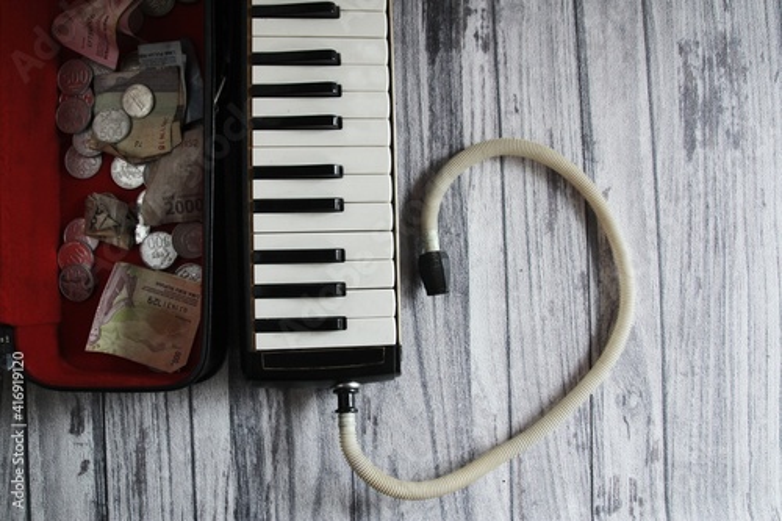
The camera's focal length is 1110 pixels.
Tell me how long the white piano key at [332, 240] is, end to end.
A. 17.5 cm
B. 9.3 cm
B
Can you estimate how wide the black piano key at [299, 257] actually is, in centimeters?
0.8 cm
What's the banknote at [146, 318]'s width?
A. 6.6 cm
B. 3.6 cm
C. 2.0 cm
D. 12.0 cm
A
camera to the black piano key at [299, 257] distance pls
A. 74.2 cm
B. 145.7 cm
A
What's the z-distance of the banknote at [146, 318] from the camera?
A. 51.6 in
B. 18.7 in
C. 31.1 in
C
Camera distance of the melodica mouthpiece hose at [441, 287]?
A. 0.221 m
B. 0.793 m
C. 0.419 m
B
